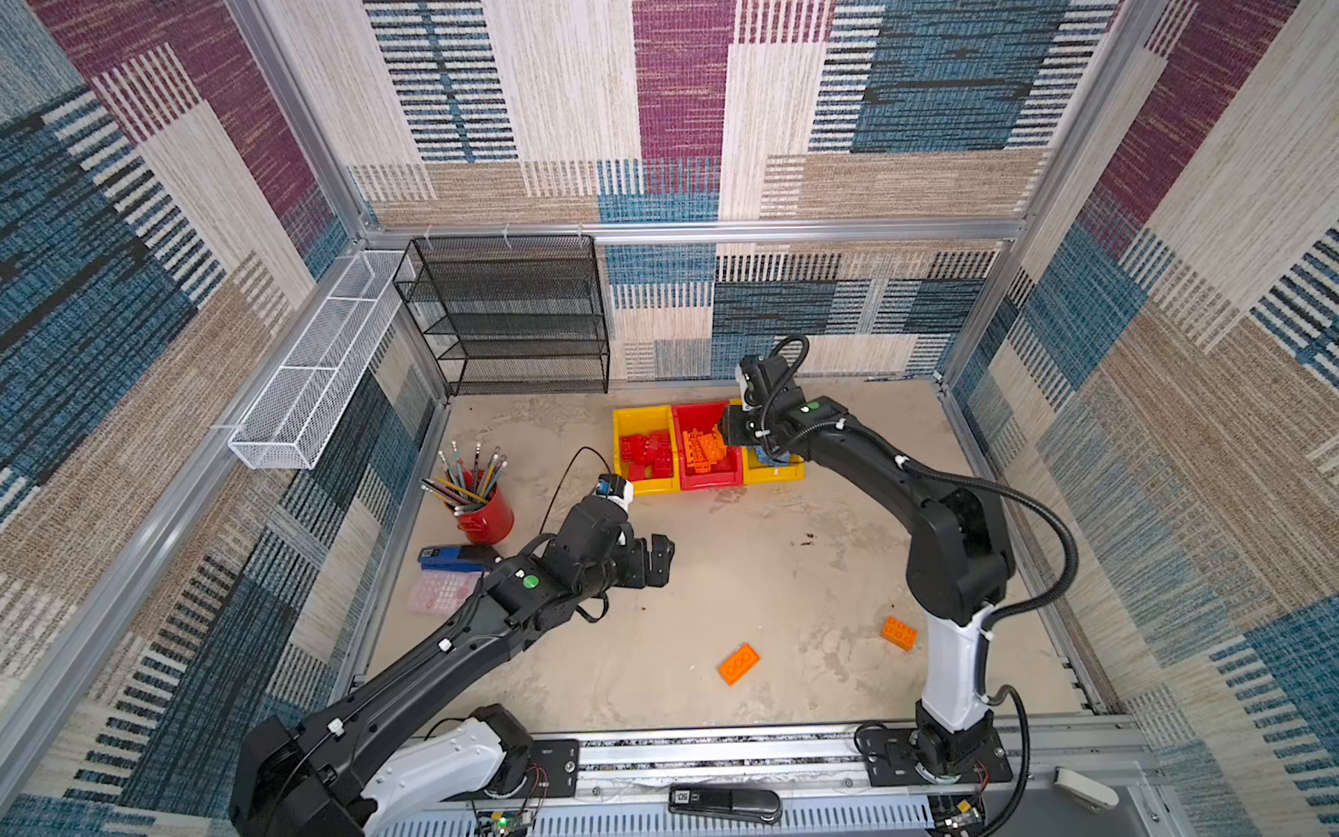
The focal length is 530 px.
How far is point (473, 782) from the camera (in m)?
0.608
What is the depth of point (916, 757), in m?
0.744
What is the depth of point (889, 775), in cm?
73.9
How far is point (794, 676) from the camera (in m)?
0.831
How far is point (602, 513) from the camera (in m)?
0.589
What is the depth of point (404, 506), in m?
1.090
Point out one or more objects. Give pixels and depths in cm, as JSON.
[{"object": "black remote on rail", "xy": [721, 801], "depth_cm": 67.7}]
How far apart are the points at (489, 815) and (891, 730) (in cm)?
57.5
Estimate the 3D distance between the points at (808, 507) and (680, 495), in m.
0.250
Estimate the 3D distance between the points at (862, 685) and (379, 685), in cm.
67.9
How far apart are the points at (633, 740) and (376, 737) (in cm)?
45.5
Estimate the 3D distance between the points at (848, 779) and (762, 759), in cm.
11.9
